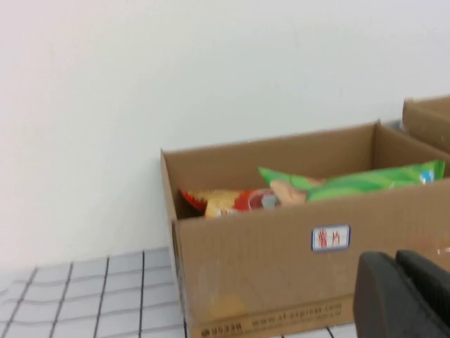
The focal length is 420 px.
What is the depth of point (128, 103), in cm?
54.0
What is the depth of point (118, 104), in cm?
53.8
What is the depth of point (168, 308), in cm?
50.2
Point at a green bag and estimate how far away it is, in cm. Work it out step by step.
Position in the image: (313, 189)
Endpoints: (270, 186), (440, 179)
Apparent size = sqrt((440 - 270)^2 + (186 - 179)^2) = 170 px
Physical size: about 18.4 cm
Distance = focal length * physical size / apparent size = 420 * 18.4 / 170 = 45.5 cm
